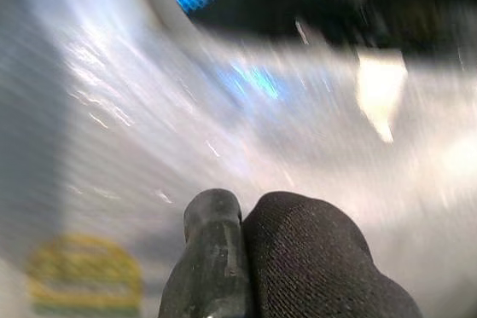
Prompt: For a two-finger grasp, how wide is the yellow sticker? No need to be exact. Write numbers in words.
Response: seventy-six millimetres

